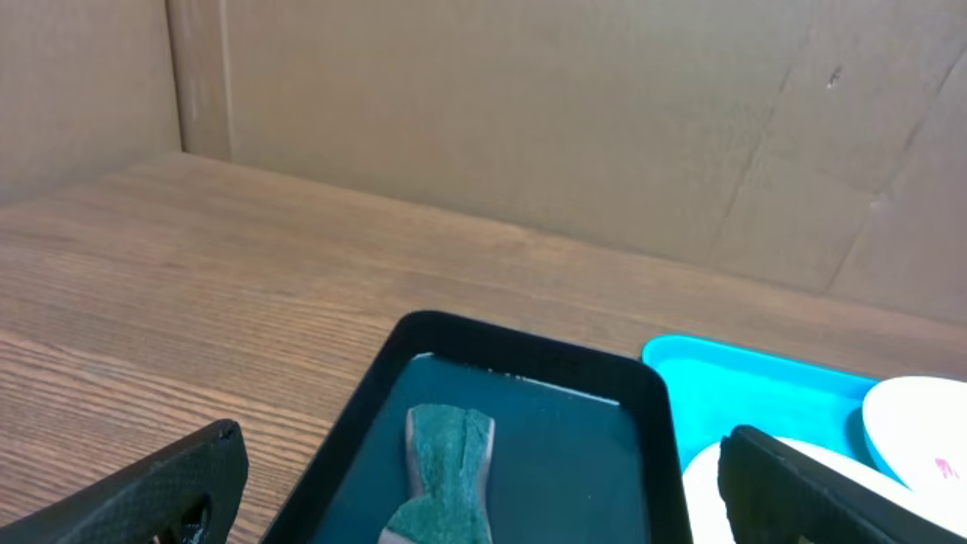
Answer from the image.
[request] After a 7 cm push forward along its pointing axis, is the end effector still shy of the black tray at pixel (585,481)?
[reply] Yep.
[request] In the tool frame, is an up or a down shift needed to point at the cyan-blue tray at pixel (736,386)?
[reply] down
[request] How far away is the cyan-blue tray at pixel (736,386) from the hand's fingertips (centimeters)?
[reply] 37.4
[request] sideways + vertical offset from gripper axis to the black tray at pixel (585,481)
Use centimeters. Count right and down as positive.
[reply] [6.0, 16.9]
